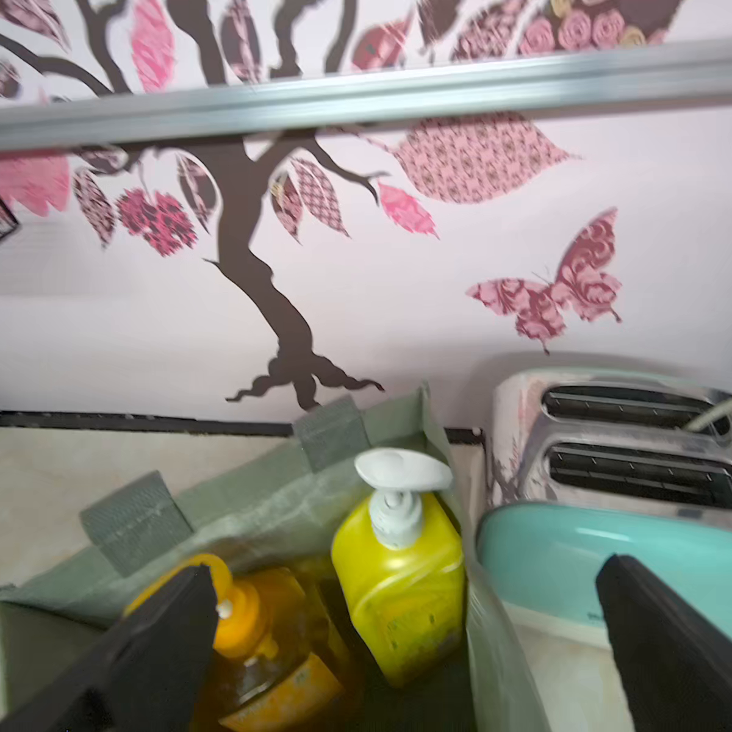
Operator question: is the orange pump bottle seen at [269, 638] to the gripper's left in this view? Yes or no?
yes

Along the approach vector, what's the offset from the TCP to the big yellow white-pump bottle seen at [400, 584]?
11.7 cm

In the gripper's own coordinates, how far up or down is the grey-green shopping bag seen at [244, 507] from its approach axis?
down by 10.5 cm

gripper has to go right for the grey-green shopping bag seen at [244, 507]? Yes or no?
no

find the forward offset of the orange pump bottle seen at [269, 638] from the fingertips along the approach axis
9.8 cm

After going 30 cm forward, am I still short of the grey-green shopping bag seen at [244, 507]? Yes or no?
no

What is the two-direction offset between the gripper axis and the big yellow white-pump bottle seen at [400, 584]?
left by 0.7 cm, down by 16.2 cm

